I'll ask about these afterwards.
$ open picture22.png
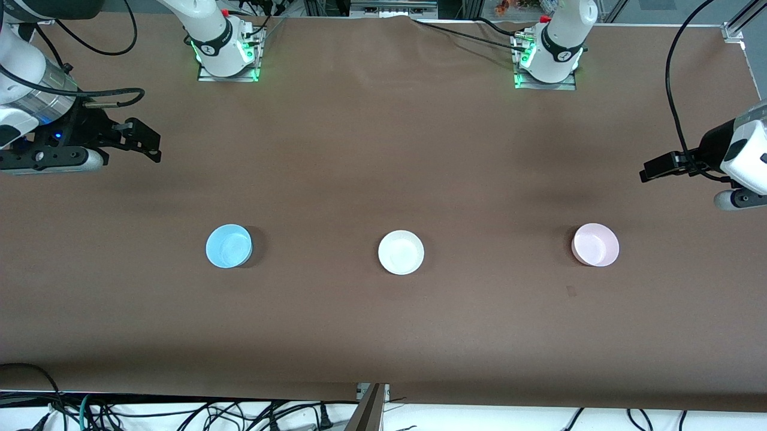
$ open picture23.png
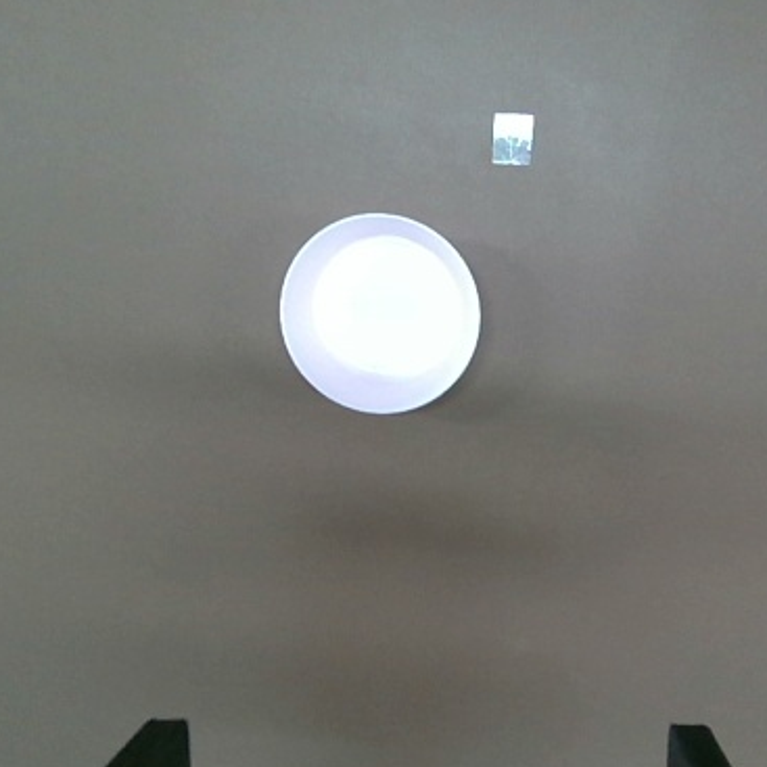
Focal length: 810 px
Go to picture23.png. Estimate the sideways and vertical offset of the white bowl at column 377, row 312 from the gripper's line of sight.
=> 5.9 cm to the left, then 10.8 cm up.
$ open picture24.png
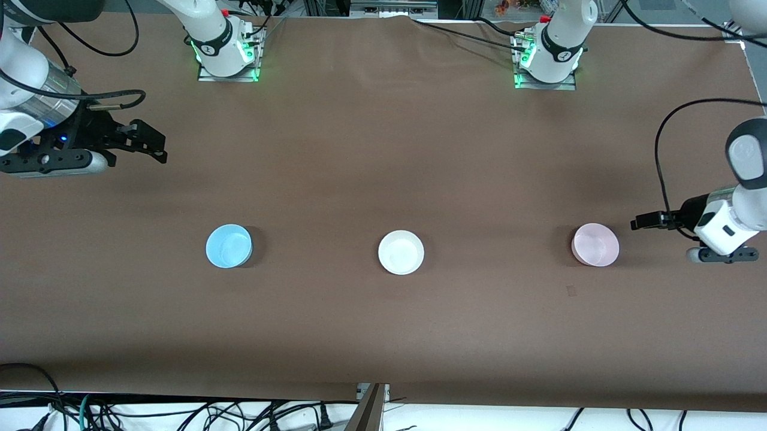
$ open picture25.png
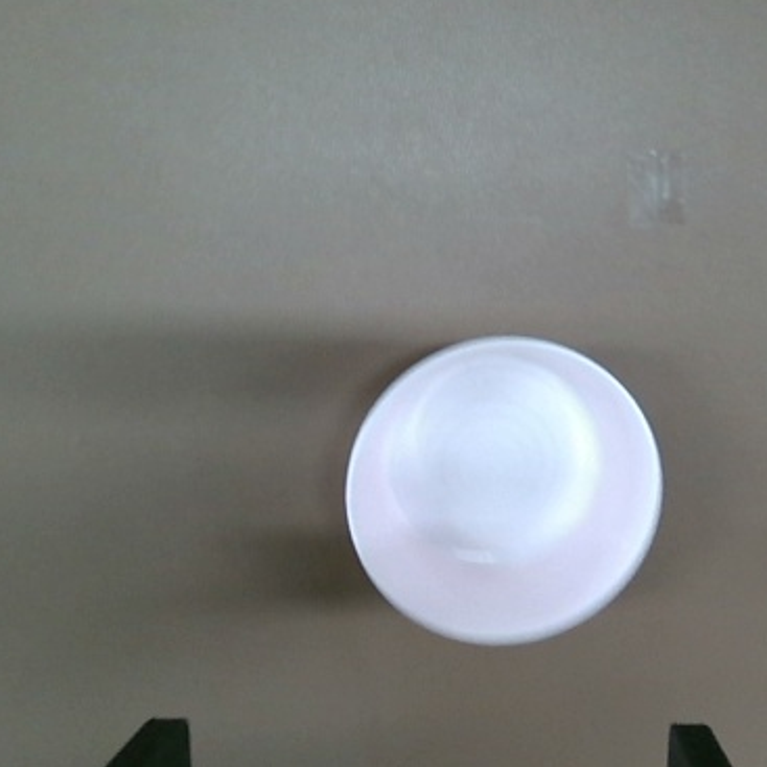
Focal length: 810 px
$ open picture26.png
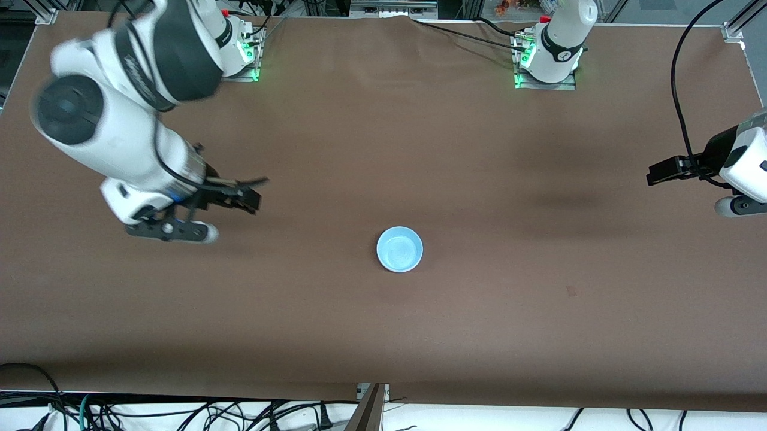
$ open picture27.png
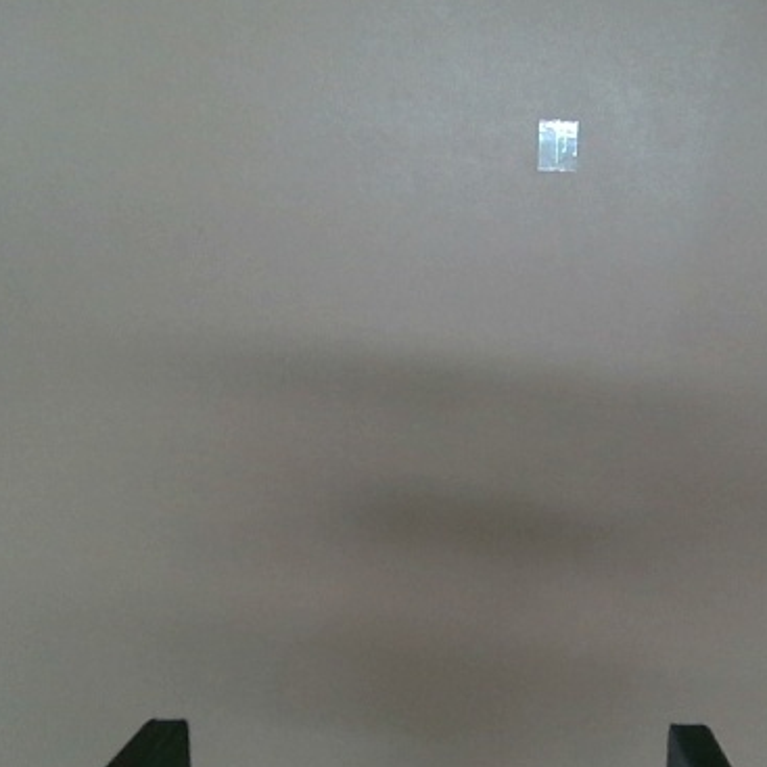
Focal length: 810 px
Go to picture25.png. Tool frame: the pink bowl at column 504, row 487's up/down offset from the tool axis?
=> 2.3 cm up.
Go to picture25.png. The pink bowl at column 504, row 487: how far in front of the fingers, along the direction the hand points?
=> Around 18.1 cm.
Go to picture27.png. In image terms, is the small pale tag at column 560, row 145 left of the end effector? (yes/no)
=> No.
